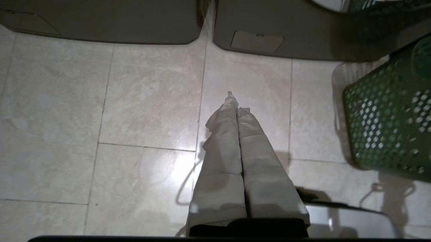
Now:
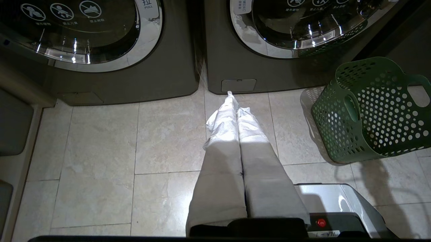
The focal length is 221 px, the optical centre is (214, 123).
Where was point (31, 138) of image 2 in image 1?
out of view
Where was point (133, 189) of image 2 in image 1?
[95, 162]
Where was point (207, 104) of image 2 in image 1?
[209, 62]
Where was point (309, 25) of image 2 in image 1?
out of view
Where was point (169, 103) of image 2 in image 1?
[157, 51]
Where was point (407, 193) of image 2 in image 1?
out of view
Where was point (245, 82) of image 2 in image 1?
[267, 40]
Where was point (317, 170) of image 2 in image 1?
[333, 172]
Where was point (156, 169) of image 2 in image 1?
[127, 140]
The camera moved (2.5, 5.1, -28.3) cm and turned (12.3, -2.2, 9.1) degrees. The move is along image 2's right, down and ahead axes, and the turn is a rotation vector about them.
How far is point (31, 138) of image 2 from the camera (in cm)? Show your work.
Match in image 1: out of view, so can't triangulate
Depth by eye ≈ 105.0 cm
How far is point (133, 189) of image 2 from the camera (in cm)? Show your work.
Match in image 1: (95, 162)
Lens distortion: small
Corrected for the turn = (95, 162) rotated by (-12.3, 2.2, -9.1) degrees = (109, 231)
Disparity in y = 231 - 189 = 42 px
Pixels from centre = 231 - 123 = 108 px
Depth = (focal length * move down - pixels from centre * move ahead) / disparity = (221 * 5.1 - 108 * (-28.3)) / 42 = (1127.1 - (-3056.4)) / 42 = 4183.5 / 42 = 99.6 cm
